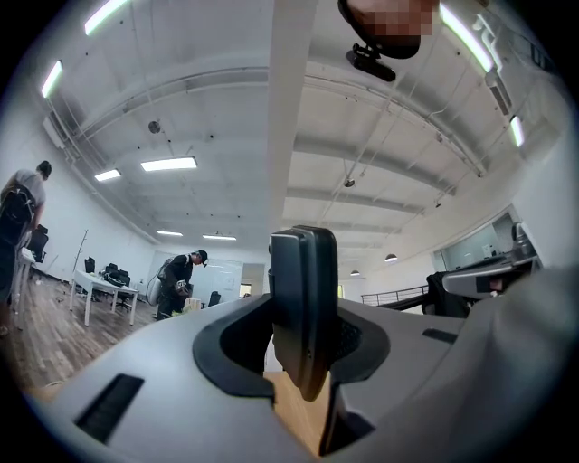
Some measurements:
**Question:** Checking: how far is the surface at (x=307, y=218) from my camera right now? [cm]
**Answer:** ~527.1 cm

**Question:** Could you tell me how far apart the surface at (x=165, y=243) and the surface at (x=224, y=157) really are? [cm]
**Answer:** ~580.6 cm

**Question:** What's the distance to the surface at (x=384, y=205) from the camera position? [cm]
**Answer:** ~424.4 cm

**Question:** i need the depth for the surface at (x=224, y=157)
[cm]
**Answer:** ~285.2 cm

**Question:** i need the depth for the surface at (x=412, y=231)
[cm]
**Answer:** ~515.9 cm

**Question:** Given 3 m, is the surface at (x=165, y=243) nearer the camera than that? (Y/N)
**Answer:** N

